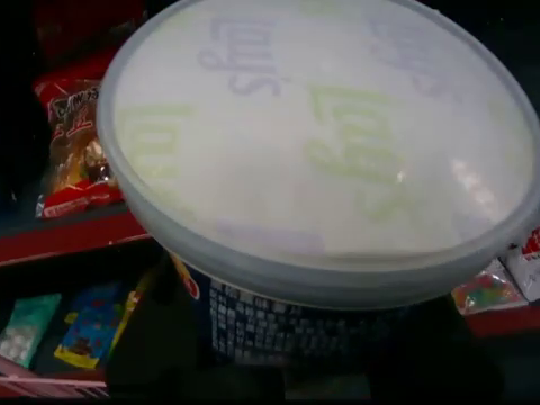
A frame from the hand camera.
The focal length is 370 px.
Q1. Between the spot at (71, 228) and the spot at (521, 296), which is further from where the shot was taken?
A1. Looking at the spot at (521, 296) and the spot at (71, 228), the one further back is the spot at (521, 296).

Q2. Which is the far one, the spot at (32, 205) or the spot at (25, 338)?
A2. Between the spot at (32, 205) and the spot at (25, 338), the one lying at greater depth is the spot at (25, 338).

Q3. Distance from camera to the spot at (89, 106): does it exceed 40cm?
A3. yes

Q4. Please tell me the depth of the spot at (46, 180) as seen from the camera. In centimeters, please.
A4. Looking through the camera, the spot at (46, 180) is about 53.2cm away.

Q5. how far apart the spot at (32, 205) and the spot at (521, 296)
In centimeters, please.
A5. Straight-line distance, the spot at (32, 205) to the spot at (521, 296): 88.1cm.

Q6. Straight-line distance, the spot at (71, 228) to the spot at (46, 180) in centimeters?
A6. The direct distance between the spot at (71, 228) and the spot at (46, 180) works out to 10.0cm.

